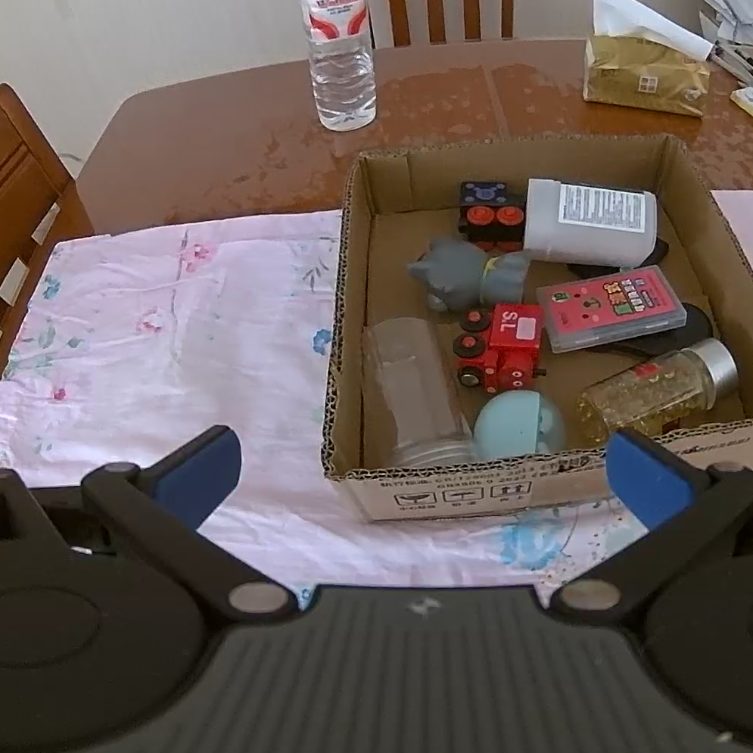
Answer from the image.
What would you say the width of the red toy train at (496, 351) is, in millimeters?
That'd be about 48mm.
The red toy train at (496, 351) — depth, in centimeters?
Somewhere near 31.3cm.
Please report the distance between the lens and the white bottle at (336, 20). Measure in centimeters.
Close to 44.9cm.
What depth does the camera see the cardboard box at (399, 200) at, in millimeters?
Roughly 432mm.
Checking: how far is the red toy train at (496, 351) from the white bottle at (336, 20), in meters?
0.328m
